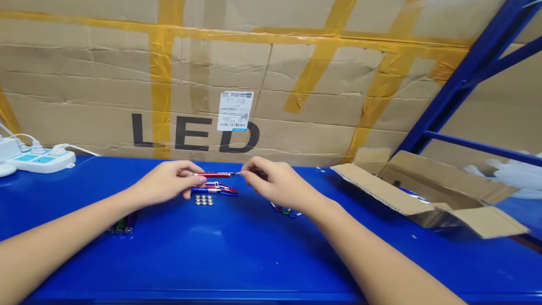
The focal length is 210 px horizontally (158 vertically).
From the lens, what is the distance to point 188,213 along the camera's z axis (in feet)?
1.115

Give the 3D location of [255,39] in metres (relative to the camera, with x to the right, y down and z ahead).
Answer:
(-0.031, -0.302, 0.424)

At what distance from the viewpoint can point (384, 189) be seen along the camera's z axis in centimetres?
50.7

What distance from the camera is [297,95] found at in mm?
518

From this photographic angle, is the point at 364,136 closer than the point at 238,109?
No

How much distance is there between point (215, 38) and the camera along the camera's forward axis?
0.397 metres

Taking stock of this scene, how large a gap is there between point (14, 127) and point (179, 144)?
41.8 cm

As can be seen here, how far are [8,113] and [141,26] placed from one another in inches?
16.40

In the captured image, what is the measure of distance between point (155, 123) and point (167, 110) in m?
0.054

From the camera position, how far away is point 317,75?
50.2cm

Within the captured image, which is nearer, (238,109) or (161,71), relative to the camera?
(161,71)

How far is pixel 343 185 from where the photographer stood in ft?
1.984

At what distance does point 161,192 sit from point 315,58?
46.7 centimetres

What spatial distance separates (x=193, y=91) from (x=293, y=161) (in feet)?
1.240

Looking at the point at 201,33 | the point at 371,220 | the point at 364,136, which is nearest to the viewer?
the point at 201,33

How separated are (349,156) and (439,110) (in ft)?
0.776

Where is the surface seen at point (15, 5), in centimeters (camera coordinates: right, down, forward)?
(-44.7, -35.5, 24.0)

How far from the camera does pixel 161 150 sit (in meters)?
0.504

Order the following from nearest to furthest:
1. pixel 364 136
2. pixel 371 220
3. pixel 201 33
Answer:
pixel 201 33
pixel 371 220
pixel 364 136

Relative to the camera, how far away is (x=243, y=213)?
382 mm

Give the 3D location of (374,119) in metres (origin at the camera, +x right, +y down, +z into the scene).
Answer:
(0.250, -0.114, 0.646)

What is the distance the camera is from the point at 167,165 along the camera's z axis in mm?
294

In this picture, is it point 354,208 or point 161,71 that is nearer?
point 161,71
